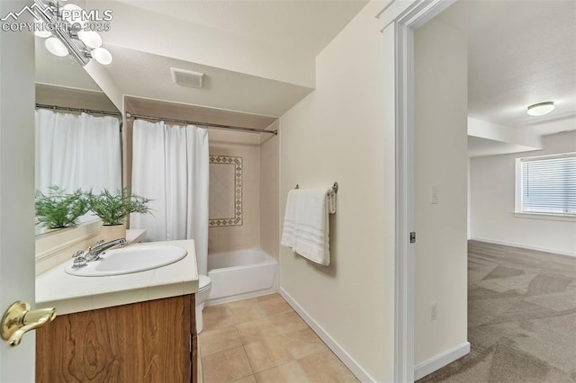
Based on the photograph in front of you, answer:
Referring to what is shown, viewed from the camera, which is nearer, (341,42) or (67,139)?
(67,139)

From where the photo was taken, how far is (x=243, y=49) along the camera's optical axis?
1715 mm

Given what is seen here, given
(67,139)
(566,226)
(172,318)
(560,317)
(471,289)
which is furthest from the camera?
(566,226)

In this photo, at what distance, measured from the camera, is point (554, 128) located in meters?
3.94

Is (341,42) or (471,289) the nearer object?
(341,42)

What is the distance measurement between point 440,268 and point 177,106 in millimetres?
2755

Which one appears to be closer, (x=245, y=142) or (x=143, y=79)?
(x=143, y=79)

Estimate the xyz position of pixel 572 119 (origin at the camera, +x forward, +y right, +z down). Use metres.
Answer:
(3.51, 4.41, -1.12)

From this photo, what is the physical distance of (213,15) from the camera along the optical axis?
1.50m

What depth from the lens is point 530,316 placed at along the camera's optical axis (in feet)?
6.90

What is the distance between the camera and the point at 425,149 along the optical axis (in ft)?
4.66

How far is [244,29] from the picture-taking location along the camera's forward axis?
1627 millimetres

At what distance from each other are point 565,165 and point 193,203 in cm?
647

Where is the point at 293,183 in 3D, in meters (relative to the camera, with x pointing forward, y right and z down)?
(2.36, 0.06, -0.08)

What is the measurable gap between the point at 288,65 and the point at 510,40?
67.0 inches

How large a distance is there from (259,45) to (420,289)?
2069 mm

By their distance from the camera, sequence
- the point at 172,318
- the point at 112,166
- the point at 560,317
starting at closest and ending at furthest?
the point at 172,318, the point at 112,166, the point at 560,317

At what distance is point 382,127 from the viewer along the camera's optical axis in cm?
127

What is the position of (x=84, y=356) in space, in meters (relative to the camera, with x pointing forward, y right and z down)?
(0.80, -0.72, 0.58)

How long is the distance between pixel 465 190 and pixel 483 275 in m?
2.43

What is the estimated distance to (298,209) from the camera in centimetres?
199

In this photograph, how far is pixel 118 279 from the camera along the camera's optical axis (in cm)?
91

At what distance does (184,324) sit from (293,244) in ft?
3.95
